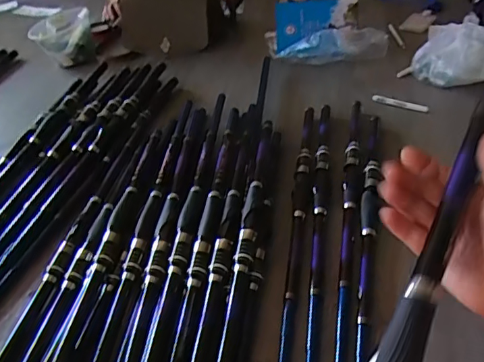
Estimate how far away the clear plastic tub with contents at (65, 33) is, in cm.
127.2
